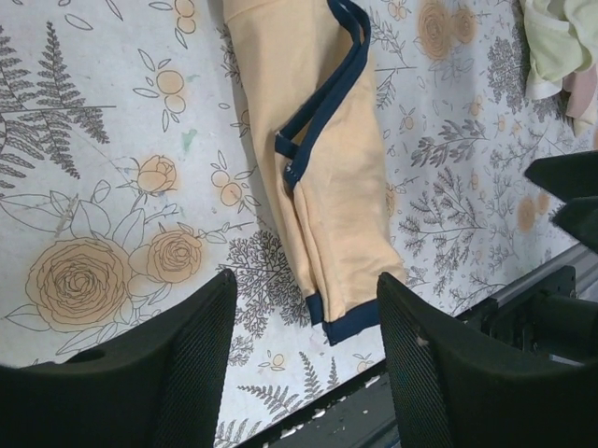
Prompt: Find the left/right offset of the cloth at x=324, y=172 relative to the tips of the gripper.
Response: Right by 0.008 m

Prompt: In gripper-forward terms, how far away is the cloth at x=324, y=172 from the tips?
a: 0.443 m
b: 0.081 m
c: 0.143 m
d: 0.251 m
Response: b

